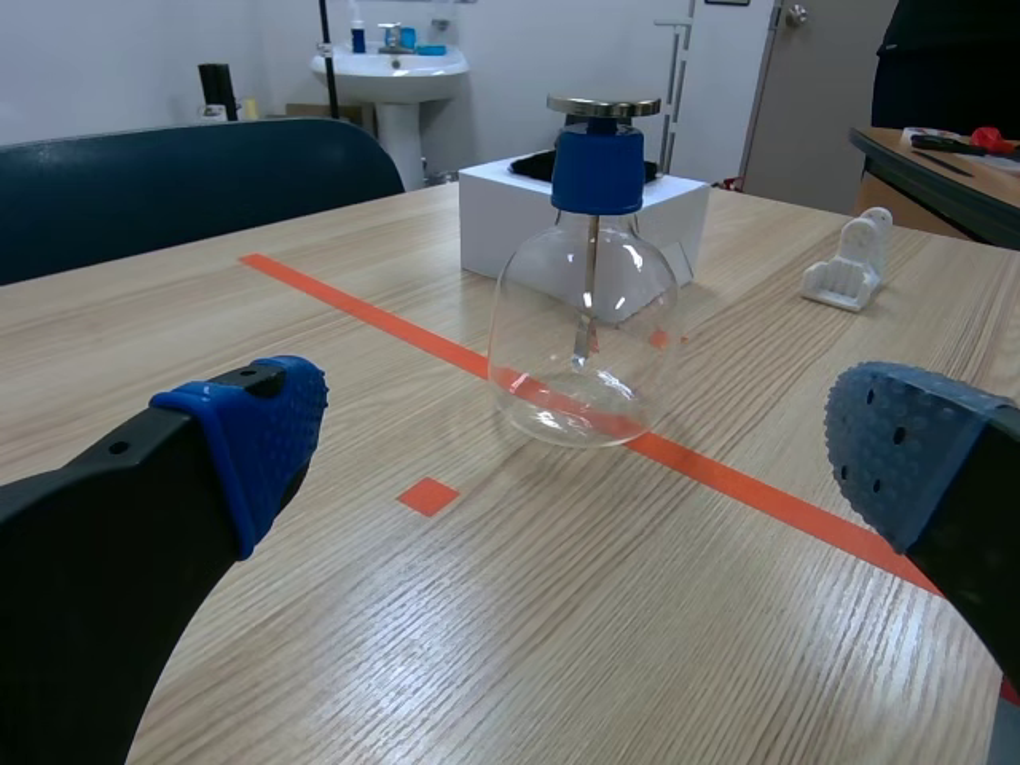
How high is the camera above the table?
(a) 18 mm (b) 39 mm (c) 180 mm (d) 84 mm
c
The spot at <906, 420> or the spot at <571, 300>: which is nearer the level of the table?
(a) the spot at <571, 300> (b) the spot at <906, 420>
a
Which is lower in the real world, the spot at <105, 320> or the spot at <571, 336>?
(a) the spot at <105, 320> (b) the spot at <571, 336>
a
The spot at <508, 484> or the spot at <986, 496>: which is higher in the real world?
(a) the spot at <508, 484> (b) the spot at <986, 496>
b
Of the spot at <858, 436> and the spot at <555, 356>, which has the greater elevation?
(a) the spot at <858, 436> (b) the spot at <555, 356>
a
